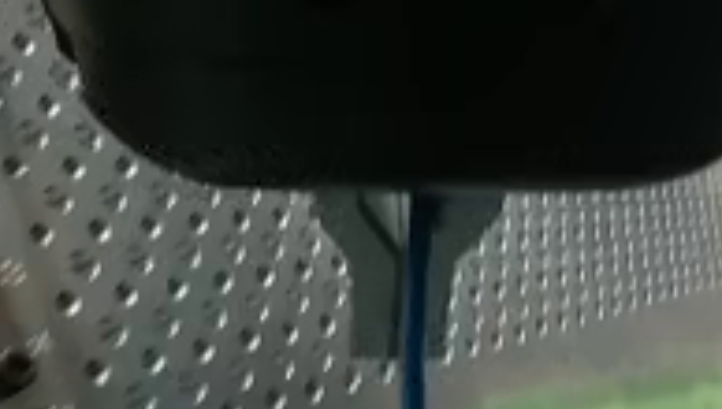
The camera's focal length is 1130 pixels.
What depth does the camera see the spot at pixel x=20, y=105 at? 12.2 inches
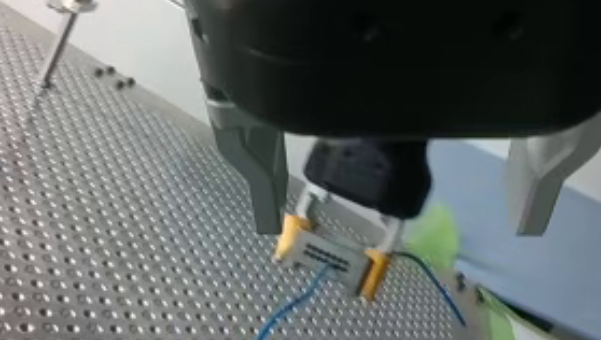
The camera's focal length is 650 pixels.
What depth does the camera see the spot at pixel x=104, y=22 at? 52.9 inches
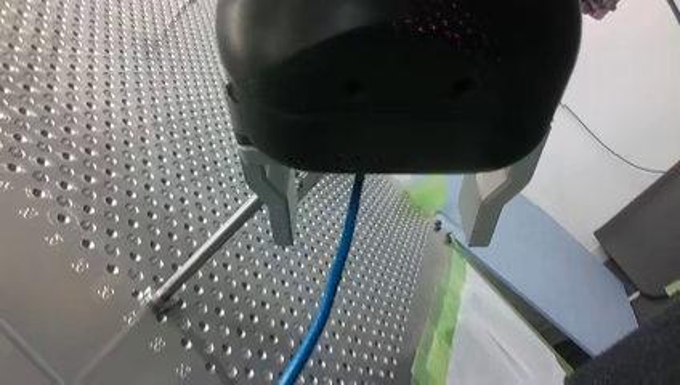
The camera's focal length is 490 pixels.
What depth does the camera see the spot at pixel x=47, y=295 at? 9.4 inches
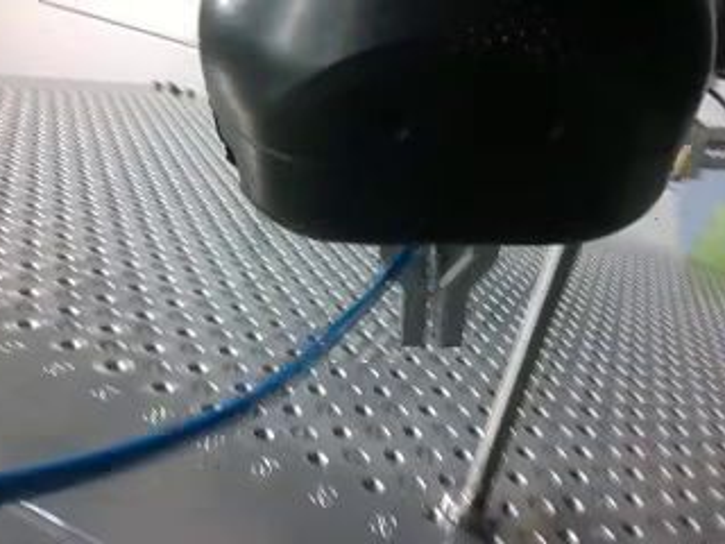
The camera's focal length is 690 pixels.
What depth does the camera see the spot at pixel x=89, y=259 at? 12.9 inches
